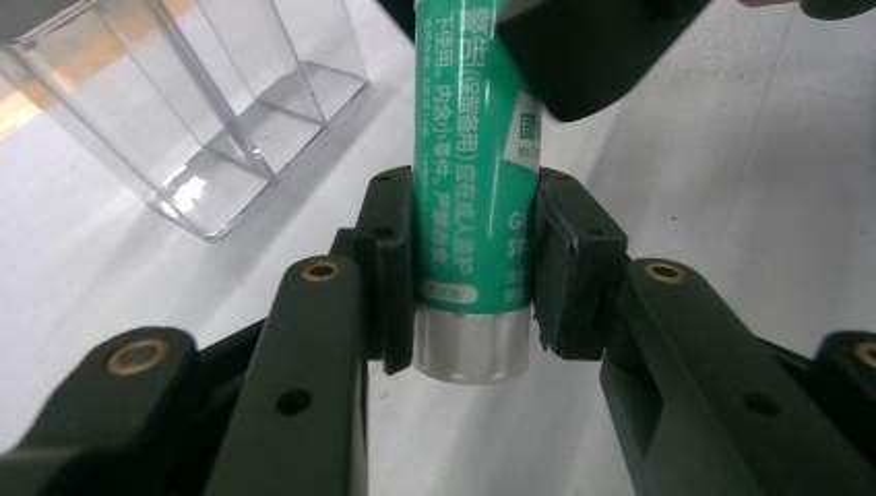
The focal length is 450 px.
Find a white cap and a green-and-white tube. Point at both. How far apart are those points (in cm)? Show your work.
White cap: pixel (470, 346), depth ≈ 9.9 cm
Green-and-white tube: pixel (478, 110), depth ≈ 9.1 cm
Gap across the image ≈ 4.9 cm
Depth gap = 9.9 - 9.1 = 0.8 cm
Total distance = √(gap across the image² + depth gap²) = √(4.9² + 0.8²) = 5.0 cm
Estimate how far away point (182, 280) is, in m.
0.197
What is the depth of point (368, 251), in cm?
8.5
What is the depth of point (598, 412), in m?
0.143
